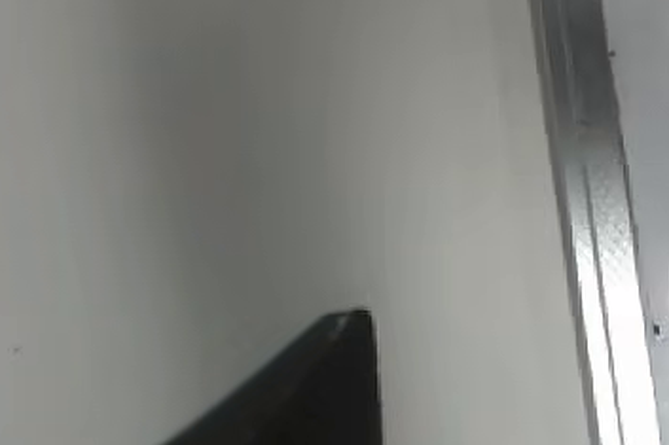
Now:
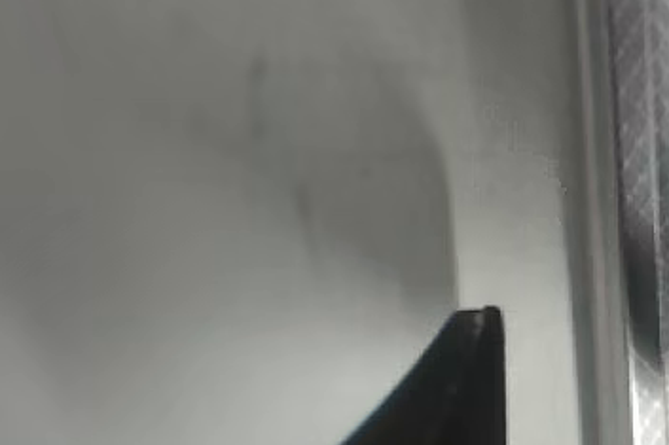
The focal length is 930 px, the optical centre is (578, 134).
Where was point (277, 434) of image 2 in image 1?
[367, 20]
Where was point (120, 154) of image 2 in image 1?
out of view
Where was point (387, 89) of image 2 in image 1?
out of view
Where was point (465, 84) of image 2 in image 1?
out of view
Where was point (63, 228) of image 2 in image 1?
out of view
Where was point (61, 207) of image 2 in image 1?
out of view
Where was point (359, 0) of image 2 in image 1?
out of view
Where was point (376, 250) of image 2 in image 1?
out of view
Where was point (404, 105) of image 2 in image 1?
out of view
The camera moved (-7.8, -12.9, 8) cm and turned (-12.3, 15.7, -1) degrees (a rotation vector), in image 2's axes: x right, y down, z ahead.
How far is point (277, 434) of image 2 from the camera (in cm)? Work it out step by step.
Same point in image 1: (367, 20)
Lens distortion: small
Corrected for the turn = (367, 20) rotated by (12.3, -15.7, 1) degrees = (55, -225)
Shift in y = -225 - 434 = -659 px
Pixels from centre = -225 - 134 = -359 px
Depth = (focal length * move down - pixels from centre * move ahead) / shift = (930 * (-12.9) - (-359) * 8) / (-659) = (-11997 - (-2872)) / (-659) = -9125 / (-659) = 13.8 cm
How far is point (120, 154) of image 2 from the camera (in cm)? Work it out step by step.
Same point in image 1: out of view, so can't triangulate
Estimated depth ~ 12.2 cm
